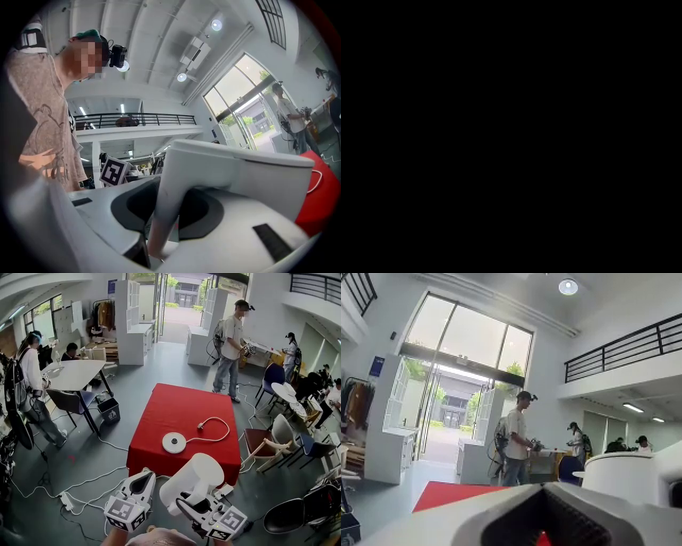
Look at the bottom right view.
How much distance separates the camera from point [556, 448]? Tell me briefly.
Depth: 4.80 m.
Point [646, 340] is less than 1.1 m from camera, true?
no
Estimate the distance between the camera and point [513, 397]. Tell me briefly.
About 4.78 m from the camera.
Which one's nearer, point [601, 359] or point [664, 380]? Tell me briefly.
Point [664, 380].
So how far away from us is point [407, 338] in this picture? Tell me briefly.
Estimated at 3.70 m.
